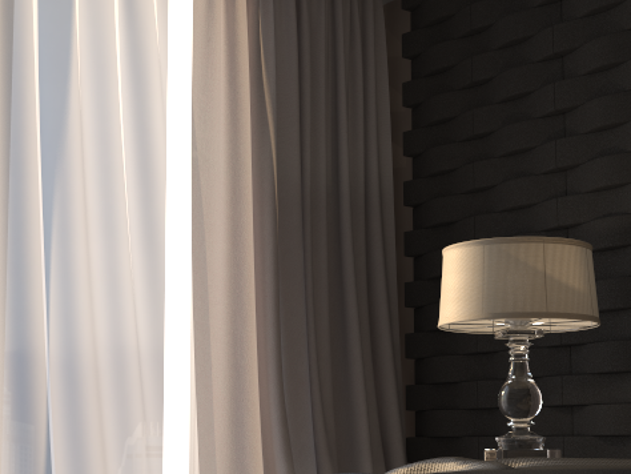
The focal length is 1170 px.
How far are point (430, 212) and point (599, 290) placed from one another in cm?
90

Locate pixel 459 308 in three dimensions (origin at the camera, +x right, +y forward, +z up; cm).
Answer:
(40, 326, -20)

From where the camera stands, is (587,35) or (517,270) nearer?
(517,270)

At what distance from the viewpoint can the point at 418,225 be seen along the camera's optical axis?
15.0ft

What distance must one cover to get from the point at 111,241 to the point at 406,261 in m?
1.37

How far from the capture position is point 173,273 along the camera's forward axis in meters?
3.92

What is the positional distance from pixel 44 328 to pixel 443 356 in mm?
1530

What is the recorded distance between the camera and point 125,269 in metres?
3.77

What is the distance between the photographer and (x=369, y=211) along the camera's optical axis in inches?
181

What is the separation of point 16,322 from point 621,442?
1.91 m

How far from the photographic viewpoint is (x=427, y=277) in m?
4.45

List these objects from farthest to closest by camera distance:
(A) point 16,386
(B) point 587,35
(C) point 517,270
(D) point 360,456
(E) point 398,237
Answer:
(E) point 398,237 → (D) point 360,456 → (B) point 587,35 → (A) point 16,386 → (C) point 517,270

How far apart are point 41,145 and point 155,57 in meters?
0.53

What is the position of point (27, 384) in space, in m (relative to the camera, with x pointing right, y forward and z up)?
(-0.86, 3.47, -0.44)

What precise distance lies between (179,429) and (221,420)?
17 cm

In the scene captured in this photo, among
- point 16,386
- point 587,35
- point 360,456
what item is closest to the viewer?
point 16,386

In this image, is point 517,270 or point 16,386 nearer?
point 517,270

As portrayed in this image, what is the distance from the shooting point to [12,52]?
3.61m

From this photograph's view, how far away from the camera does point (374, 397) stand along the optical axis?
439 cm

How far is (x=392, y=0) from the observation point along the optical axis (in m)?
4.94

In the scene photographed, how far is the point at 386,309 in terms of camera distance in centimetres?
451

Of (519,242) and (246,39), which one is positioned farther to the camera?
(246,39)

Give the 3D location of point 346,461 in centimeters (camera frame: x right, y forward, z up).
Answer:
(11, 427, -83)
